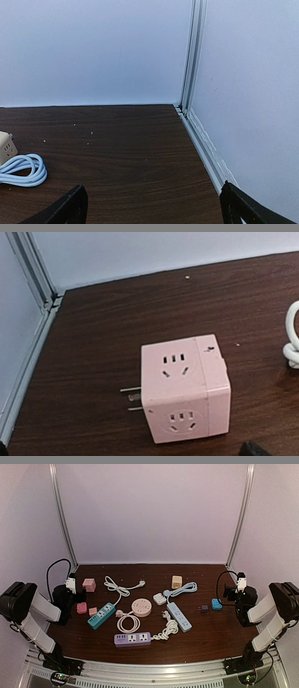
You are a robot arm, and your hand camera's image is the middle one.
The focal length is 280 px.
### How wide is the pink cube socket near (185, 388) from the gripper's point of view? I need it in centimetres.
Around 5.8 cm

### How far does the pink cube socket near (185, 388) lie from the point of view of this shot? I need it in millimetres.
Around 172 mm

